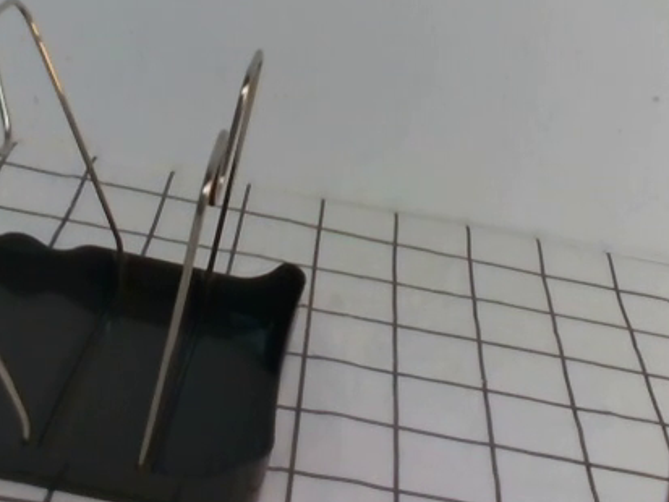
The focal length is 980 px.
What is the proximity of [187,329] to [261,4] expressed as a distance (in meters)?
0.19

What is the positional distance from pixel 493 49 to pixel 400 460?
25.1cm

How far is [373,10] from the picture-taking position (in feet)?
1.85

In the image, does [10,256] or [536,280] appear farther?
[536,280]

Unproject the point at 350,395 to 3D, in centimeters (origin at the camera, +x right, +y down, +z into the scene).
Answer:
(0.8, 7.3, 49.7)

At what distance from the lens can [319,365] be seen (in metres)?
0.51

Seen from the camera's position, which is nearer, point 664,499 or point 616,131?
point 664,499

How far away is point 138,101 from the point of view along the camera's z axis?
60.5cm

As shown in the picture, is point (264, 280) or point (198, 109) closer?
point (264, 280)

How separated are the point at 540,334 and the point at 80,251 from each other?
263 mm

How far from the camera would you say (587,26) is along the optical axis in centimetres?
56.6

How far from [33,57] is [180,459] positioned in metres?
0.28

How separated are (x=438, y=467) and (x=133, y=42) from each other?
30.4 centimetres

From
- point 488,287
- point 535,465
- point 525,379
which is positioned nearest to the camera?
point 535,465

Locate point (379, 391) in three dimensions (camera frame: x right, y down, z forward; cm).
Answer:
(2.3, 7.2, 50.3)

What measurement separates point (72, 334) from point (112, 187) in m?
0.14

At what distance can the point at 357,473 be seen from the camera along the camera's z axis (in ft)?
1.50

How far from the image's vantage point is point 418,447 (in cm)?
47.7

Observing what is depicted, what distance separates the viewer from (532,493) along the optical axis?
1.540 ft

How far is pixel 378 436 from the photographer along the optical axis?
1.567 feet

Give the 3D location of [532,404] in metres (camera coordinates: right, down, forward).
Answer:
(0.105, 0.081, 0.521)

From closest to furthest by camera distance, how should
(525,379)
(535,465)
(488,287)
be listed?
(535,465) → (525,379) → (488,287)

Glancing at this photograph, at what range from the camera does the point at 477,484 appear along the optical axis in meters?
0.47
